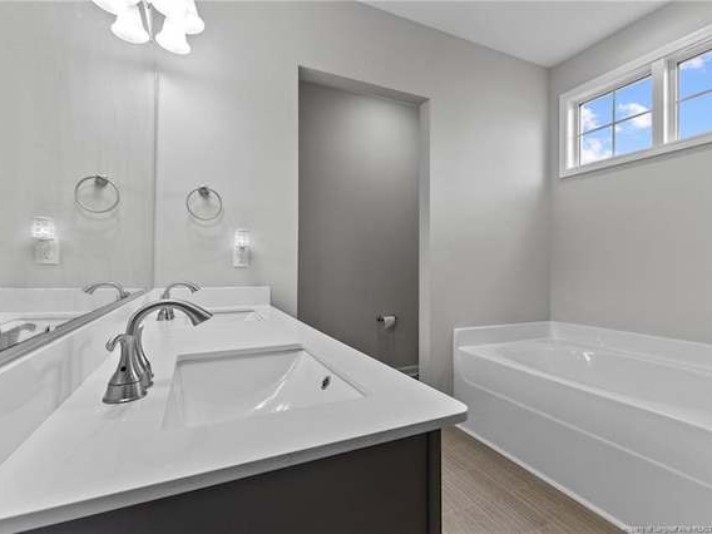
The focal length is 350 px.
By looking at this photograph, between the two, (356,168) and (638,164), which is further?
(356,168)

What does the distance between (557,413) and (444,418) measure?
5.00ft

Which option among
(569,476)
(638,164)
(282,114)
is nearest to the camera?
(569,476)

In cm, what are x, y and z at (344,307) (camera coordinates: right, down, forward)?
(-11, 35, 299)

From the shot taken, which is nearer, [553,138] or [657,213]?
[657,213]

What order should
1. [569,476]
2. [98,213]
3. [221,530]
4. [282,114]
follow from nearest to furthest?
[221,530], [98,213], [569,476], [282,114]

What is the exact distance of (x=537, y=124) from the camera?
2.91 metres

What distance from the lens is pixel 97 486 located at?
0.35 metres

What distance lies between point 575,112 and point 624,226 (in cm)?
109

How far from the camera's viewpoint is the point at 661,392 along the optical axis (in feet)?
6.80

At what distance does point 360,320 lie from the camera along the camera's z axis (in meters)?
3.05

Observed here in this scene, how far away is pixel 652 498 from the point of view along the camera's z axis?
1340 millimetres

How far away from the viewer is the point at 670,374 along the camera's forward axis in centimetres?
205

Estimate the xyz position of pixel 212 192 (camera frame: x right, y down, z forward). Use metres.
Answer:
(-0.75, -0.39, 1.79)

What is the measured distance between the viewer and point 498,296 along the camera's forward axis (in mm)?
2718

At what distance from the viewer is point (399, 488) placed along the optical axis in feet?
1.73

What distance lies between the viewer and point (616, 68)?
2.50 m

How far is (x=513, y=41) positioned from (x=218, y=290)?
2755 millimetres

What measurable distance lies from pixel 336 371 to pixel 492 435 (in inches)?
69.5

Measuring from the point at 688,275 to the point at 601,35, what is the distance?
181 cm

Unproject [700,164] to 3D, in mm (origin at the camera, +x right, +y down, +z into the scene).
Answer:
(2038, -606, 2064)

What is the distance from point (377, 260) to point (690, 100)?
2339mm

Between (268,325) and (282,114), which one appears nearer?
(268,325)
